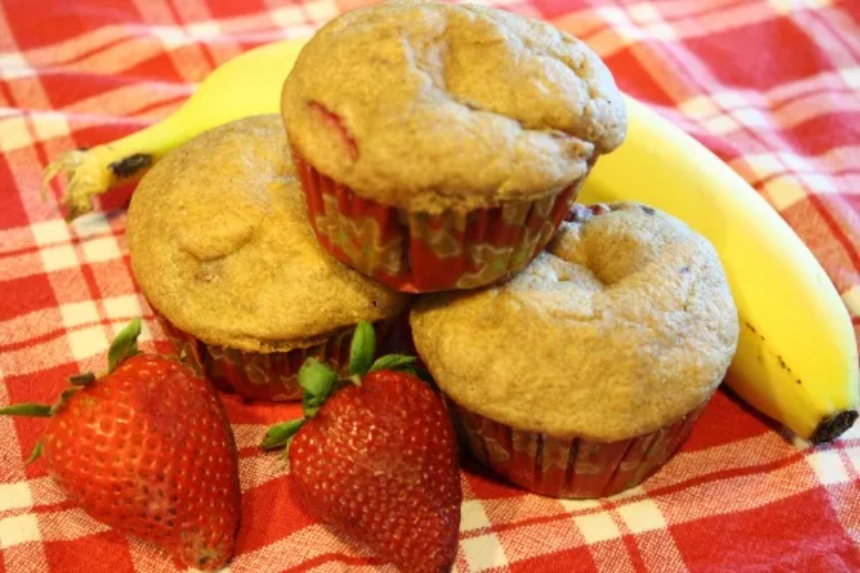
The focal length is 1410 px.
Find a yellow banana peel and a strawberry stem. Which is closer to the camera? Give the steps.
Yellow banana peel: pixel (641, 171), depth ≈ 34.3 cm
Strawberry stem: pixel (330, 381), depth ≈ 28.3 cm
Comparison: 28.3 < 34.3
Closer to the camera: strawberry stem
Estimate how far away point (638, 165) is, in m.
0.344
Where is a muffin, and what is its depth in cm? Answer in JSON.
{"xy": [587, 354], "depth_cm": 28.1}
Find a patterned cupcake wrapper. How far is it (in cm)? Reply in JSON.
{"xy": [429, 235], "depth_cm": 27.2}
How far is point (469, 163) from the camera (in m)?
0.261
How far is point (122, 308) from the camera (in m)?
0.351
